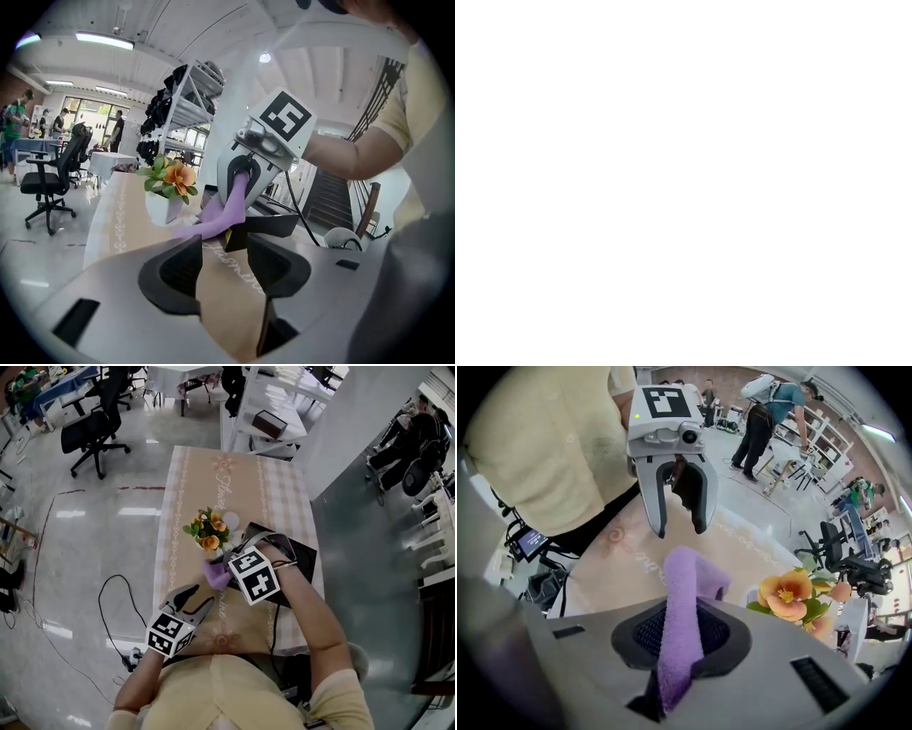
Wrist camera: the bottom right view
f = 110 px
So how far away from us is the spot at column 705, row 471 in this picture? roughly 13.1 centimetres
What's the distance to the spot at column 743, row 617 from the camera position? roughly 6.0 centimetres
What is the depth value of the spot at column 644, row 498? roughly 10.7 centimetres
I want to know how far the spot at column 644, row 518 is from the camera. roughly 24.1 centimetres
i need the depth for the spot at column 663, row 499 roughly 11.4 centimetres
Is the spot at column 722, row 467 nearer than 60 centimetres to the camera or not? nope
